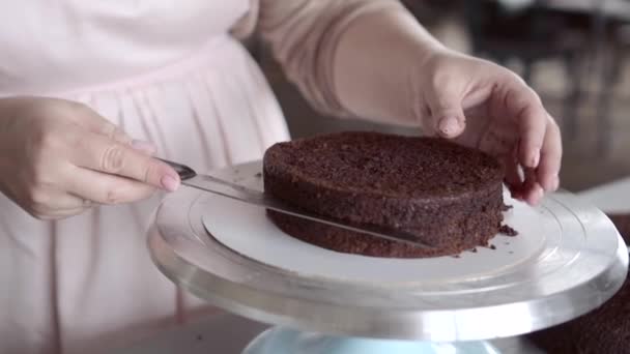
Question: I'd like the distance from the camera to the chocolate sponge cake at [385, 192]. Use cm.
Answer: 78.6cm

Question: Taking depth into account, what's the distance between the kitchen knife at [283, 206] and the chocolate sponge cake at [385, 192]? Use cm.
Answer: 6.7cm

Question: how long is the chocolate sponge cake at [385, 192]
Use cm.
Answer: 15.8cm

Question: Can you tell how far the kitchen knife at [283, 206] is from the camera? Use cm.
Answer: 79.9cm

